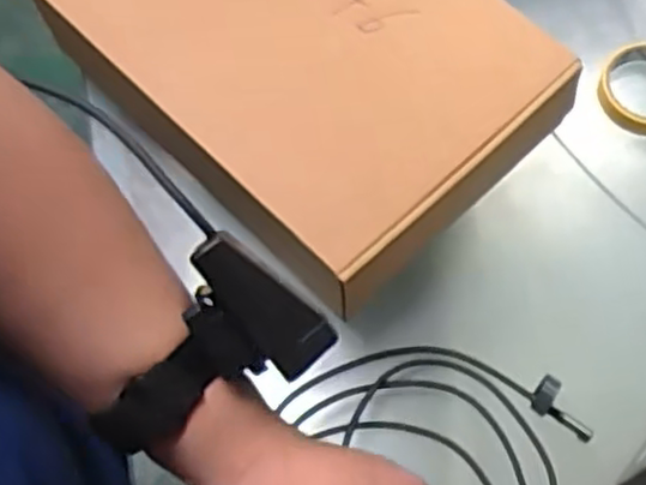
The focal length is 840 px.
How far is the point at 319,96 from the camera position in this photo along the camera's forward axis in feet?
2.059

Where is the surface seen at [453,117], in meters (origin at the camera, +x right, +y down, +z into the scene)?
(0.098, -0.093, 0.614)

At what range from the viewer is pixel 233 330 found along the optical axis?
36.1 cm

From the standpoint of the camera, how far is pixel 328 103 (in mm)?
626

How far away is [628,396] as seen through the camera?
0.620 m

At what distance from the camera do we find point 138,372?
1.193 ft

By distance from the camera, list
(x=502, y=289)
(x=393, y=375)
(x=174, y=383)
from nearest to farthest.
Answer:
(x=174, y=383), (x=393, y=375), (x=502, y=289)

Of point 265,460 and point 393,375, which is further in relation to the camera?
point 393,375

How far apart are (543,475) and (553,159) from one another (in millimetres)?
258

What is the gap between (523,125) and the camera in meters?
0.610

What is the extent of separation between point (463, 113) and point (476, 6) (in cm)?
8.6

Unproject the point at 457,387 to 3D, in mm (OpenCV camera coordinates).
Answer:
(97, 104, 595)

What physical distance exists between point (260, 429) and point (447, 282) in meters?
0.321

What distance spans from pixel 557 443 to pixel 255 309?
30.7 centimetres

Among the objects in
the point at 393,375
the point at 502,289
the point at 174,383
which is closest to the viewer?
the point at 174,383

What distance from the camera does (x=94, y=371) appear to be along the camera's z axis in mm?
360

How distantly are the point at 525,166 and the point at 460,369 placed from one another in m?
0.186

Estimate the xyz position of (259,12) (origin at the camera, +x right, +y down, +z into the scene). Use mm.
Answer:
(-47, -175, 644)

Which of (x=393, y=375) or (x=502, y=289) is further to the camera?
(x=502, y=289)

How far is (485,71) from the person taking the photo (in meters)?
0.617

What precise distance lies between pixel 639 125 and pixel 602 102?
0.037m

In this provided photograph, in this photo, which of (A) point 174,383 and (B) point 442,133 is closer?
(A) point 174,383

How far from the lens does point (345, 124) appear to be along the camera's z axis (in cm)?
61.9
